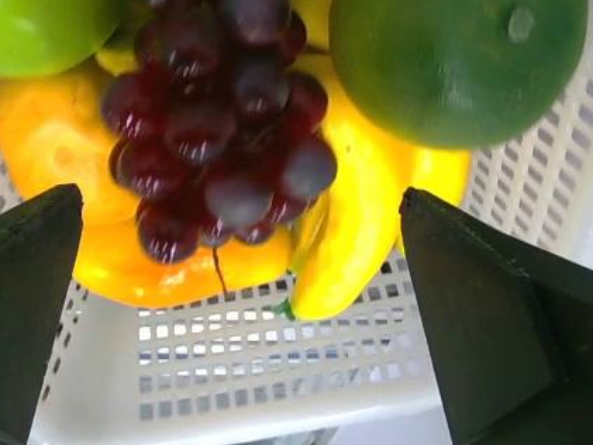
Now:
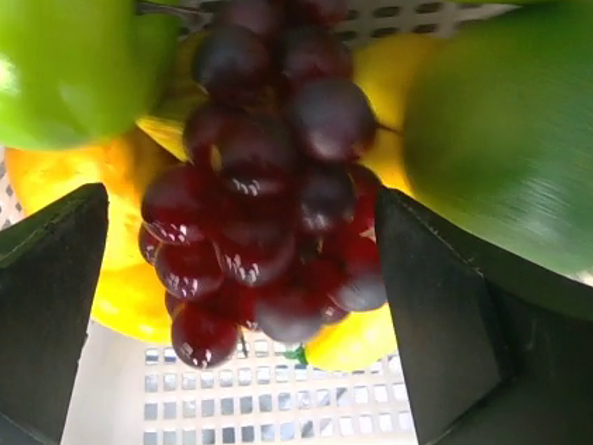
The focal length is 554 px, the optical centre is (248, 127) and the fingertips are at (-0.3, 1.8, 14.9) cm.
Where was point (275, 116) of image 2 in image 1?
[209, 14]
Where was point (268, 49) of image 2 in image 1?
out of view
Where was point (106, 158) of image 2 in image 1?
[74, 98]
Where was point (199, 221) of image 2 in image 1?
[150, 116]
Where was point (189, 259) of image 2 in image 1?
[147, 158]
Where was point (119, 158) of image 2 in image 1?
[85, 97]
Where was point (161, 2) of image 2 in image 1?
out of view
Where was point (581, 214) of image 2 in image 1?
[486, 78]
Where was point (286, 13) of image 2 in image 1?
out of view
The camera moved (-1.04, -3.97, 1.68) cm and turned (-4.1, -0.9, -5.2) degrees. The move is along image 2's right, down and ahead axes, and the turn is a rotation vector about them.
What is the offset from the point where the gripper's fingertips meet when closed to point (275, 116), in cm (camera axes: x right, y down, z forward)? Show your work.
In image 1: (209, 14)
Lens distortion: small
Corrected for the turn = (209, 14) rotated by (4.1, 0.9, 5.2) degrees = (230, -31)
Disparity in y = -31 - 116 = -147 px
Pixels from centre = -31 - 127 = -158 px
Depth = (focal length × move down - pixels from centre × move ahead) / disparity = (554 × (-3.97) - (-158) × 1.68) / (-147) = (-2199.38 - (-265.44)) / (-147) = -1933.94 / (-147) = 13.2 cm
Right of the camera = (x - centre x) × depth / focal length = (275 - 248) × 13.2 / 554 = 0.6 cm
Down from the camera = (y - centre y) × depth / focal length = (116 - 127) × 13.2 / 554 = -0.3 cm
Offset = (right, down, depth) - fingertips = (0.6, -0.3, 13.2) - (-0.3, 1.8, 14.9) = (0.9, -2.1, -1.7) cm
If I closed now, would that point be between the fingertips? no
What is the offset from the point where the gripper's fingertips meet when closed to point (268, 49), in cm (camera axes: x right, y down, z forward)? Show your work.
In image 1: out of view, so can't triangulate
Estimated depth ≈ 14.2 cm
Right of the camera = (x - centre x) × depth / focal length = (268 - 248) × 14.2 / 554 = 0.5 cm
Down from the camera = (y - centre y) × depth / focal length = (49 - 127) × 14.2 / 554 = -2.0 cm
Offset = (right, down, depth) - fingertips = (0.5, -2.0, 14.2) - (-0.3, 1.8, 14.9) = (0.8, -3.8, -0.7) cm
If I closed now, would that point be between the fingertips? no
